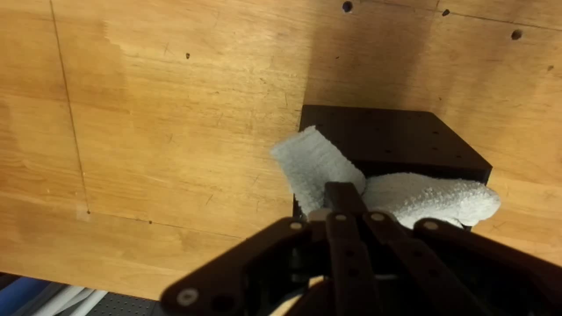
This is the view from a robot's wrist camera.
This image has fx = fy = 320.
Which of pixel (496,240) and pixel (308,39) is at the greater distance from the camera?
Pixel (496,240)

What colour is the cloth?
White or pale grey.

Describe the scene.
A black gripper reaches in from the bottom of the view, over a pale cloth draped on a dark box. The box sits on a worn wooden surface with small holes and seams. Some white and blue items are partly visible in the bottom left corner.

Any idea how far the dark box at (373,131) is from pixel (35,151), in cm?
About 41.3 cm

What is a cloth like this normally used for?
Wiping or drying things.

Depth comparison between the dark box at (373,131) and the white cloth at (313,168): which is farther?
The dark box

